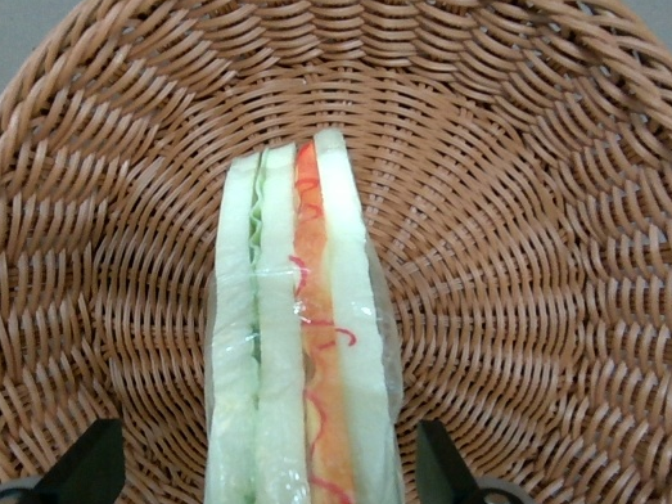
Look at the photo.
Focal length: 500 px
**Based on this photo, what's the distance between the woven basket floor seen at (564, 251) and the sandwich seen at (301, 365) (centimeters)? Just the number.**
13.9

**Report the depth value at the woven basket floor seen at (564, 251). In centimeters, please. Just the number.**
21.6

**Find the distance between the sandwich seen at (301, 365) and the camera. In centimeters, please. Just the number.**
13.0

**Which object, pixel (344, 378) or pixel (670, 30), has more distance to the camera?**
pixel (670, 30)

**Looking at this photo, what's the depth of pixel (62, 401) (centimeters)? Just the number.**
20.7

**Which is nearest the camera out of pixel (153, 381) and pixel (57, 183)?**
pixel (57, 183)

